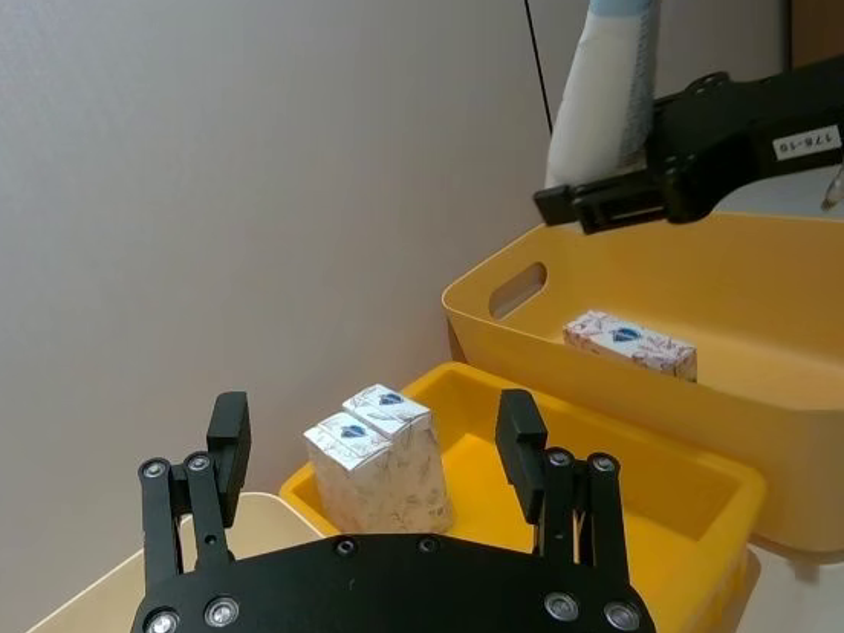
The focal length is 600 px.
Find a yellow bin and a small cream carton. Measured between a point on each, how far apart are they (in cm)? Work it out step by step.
Yellow bin: pixel (693, 502), depth ≈ 34.6 cm
Small cream carton: pixel (601, 334), depth ≈ 47.2 cm
Offset across the image ≈ 9.0 cm
Depth offset = 47.2 - 34.6 = 12.6 cm
Distance = sqrt(offset across the image^2 + depth offset^2) = sqrt(9.0^2 + 12.6^2) = 15.5 cm
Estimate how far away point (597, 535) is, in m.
0.14
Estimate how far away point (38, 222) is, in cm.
33.1
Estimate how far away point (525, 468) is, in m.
0.16
